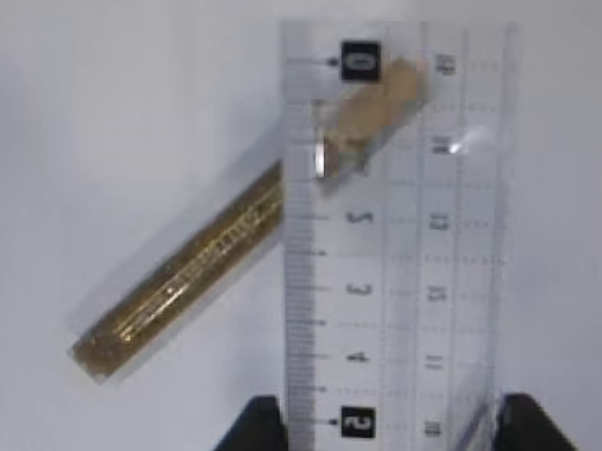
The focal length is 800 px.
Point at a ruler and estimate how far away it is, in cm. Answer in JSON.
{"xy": [396, 249], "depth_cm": 10.7}
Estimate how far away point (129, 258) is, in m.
0.24
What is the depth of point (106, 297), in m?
0.24
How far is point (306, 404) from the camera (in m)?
0.11
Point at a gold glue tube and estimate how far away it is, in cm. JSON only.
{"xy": [375, 109], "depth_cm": 10.2}
